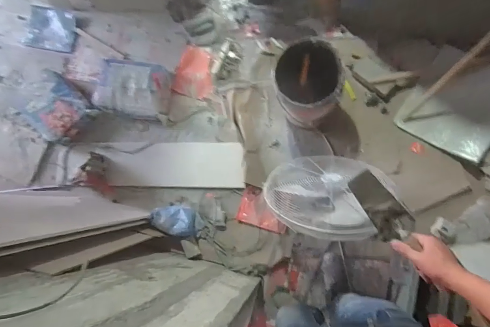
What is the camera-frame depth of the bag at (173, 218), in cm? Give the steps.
Edge pixels: (150, 220), (195, 220)
Physical size across the line of sight ≈ 23.6 cm
Size in pixels = 195 - 150 = 45 px
Focal length ≈ 290 px
Distance = focal length * physical size / size in pixels = 290 * 23.6 / 45 = 152.1 cm
